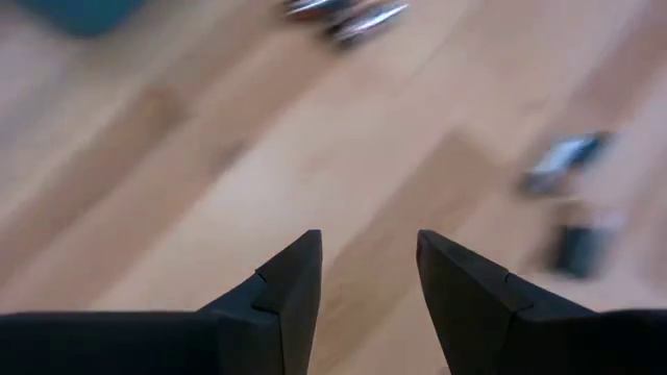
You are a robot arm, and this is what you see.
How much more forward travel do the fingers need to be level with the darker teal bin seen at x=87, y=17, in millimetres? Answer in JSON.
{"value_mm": 131}
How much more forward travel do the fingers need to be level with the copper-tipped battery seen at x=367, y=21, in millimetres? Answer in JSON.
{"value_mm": 152}
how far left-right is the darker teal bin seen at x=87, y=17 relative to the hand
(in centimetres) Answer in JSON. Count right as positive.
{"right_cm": -16.3}
